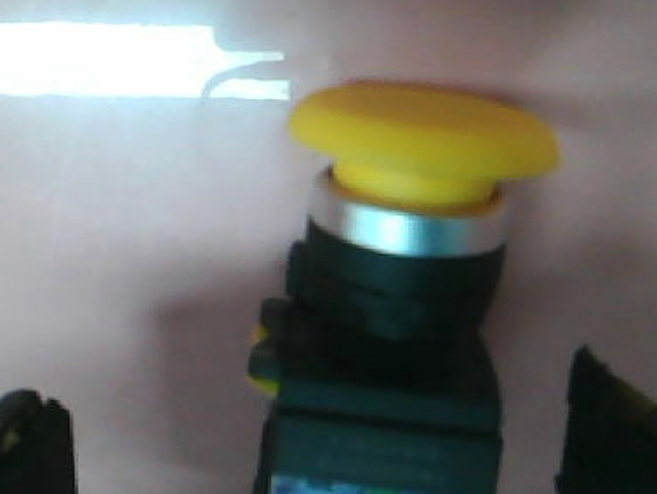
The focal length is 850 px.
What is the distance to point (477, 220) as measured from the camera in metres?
0.114

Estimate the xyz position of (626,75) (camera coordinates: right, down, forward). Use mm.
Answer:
(48, -28, 139)

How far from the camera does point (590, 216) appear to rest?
144 millimetres

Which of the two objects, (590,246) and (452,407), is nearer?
(452,407)

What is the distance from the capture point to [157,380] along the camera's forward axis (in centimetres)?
15.2

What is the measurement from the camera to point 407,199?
0.112 meters

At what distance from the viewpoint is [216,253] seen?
5.76 inches

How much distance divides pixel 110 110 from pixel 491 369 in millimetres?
74

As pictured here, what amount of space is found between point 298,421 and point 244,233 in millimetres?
38

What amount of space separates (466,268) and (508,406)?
0.046 meters

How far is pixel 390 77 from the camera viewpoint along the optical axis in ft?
0.456

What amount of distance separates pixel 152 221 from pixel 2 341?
0.114 feet

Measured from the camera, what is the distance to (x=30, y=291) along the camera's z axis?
0.486ft

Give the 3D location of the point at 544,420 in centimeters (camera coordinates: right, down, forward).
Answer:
(3.8, 3.0, 15.3)

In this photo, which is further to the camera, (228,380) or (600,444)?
(228,380)

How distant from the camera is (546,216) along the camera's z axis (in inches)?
5.69

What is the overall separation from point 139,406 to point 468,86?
0.080 metres

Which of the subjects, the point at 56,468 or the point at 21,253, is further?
the point at 21,253

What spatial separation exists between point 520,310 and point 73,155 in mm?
80

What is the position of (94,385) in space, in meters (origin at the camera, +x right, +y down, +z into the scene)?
(-0.042, 0.025, 0.152)

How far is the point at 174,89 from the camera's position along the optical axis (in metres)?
0.140
